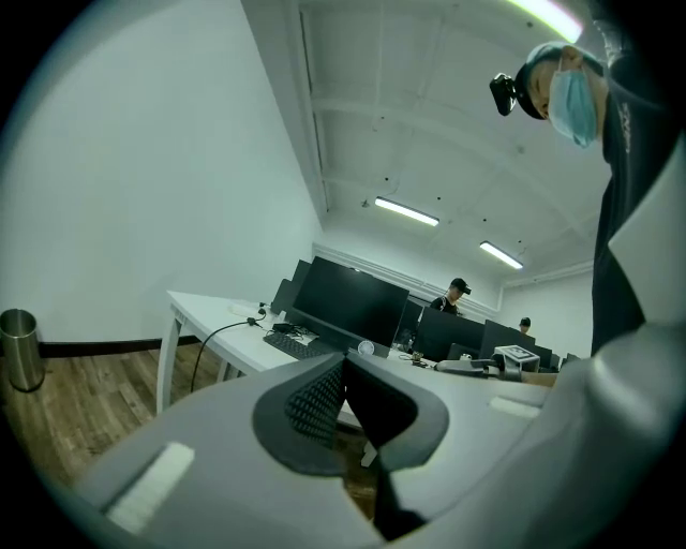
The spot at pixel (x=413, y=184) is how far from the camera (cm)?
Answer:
Roughly 271.6cm.
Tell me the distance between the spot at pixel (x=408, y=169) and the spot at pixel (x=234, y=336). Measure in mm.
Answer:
My estimate is 3237mm.
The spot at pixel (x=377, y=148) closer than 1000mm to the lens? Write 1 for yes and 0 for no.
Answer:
0
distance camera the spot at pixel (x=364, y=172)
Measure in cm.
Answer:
That's 286.5cm.
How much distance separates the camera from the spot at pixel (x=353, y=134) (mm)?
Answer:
The depth is 2208mm.
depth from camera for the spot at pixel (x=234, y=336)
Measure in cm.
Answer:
About 45.6cm from the camera.
